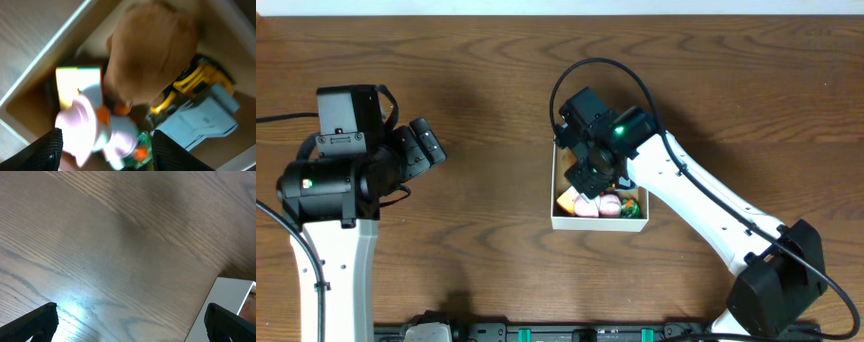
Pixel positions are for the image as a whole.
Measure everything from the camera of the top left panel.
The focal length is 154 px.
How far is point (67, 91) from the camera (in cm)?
17.4
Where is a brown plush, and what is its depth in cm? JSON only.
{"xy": [154, 52], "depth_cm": 12.7}
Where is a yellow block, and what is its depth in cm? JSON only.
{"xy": [74, 78], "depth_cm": 17.0}
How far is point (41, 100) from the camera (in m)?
0.206
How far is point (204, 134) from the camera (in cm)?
15.3
